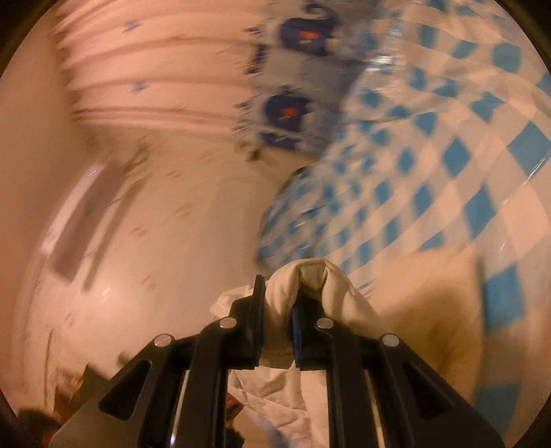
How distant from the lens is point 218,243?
1.246 metres

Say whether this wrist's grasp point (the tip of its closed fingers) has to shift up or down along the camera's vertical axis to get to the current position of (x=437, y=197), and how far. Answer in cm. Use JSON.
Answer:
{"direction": "up", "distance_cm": 9.4}

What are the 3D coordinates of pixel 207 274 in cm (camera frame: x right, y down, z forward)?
(-39.4, 24.8, 116.0)

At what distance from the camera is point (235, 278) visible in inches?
46.18

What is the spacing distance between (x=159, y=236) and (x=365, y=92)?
4.310 feet

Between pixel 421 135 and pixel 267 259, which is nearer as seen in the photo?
pixel 421 135

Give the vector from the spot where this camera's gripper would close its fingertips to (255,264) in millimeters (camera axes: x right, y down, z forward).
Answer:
(-121, 158, 1089)

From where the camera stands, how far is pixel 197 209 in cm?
132.6

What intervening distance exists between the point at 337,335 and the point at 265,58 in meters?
0.967

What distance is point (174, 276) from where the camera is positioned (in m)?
1.122

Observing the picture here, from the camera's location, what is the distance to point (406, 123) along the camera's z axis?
1.204 ft

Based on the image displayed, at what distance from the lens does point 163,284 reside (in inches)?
43.02

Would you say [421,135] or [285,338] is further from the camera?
[421,135]

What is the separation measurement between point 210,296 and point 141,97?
122.8 centimetres

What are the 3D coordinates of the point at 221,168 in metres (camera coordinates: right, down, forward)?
(-0.399, -0.455, 1.478)

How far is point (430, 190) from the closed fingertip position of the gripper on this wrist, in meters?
0.350

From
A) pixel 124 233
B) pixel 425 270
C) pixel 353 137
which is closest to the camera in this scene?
pixel 425 270

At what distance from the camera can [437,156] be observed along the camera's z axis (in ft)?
0.952

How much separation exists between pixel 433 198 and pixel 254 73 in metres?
0.846

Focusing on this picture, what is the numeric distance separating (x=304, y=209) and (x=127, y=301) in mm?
1140

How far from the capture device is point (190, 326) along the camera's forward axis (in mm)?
1016

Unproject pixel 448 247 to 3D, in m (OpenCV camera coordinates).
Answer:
(0.250, 0.025, 0.231)

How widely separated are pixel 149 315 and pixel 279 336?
4.082 feet

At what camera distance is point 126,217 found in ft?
4.043

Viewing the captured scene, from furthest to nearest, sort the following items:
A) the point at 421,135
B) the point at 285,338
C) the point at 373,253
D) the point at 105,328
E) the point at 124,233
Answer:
the point at 124,233, the point at 105,328, the point at 373,253, the point at 421,135, the point at 285,338

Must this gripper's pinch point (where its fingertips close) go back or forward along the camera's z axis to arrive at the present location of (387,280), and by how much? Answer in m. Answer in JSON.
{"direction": "forward", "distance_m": 0.224}

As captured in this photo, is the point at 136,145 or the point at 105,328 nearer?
the point at 105,328
